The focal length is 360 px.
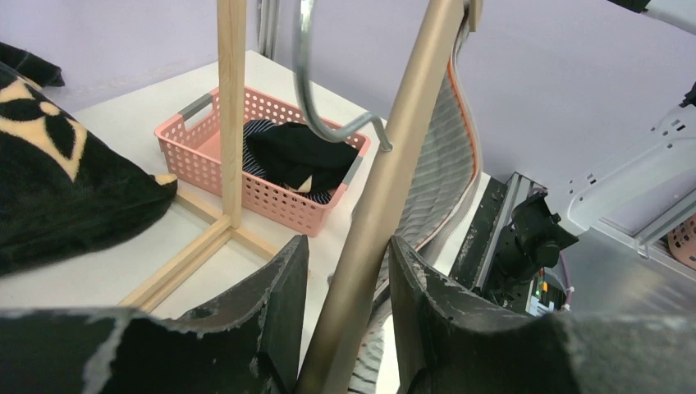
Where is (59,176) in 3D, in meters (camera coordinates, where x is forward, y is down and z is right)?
(0.385, -0.023, -0.323)

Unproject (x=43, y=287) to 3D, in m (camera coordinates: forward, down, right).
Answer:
(0.412, 0.105, -0.364)

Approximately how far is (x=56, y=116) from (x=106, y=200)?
0.107 metres

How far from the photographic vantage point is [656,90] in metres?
0.628

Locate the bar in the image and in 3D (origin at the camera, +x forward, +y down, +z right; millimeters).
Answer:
(402, 123), at (135, -28, 19)

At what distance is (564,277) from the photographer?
61.8 centimetres

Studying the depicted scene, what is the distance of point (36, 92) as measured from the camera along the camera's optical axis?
40.2cm

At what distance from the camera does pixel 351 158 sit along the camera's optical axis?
61.0 cm

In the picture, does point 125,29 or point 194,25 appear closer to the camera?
point 125,29

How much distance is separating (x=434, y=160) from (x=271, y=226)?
0.421 meters

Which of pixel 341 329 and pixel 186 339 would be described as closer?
pixel 186 339

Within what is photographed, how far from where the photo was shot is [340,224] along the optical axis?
59.5 cm

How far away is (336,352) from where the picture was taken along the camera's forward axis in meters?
0.122

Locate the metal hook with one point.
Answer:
(304, 74)

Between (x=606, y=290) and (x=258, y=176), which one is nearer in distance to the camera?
(x=258, y=176)

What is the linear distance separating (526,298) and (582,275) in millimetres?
166

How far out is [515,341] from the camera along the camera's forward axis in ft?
0.116

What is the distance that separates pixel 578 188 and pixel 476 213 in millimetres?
239

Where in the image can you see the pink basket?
(213, 139)

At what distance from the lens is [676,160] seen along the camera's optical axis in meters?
0.404
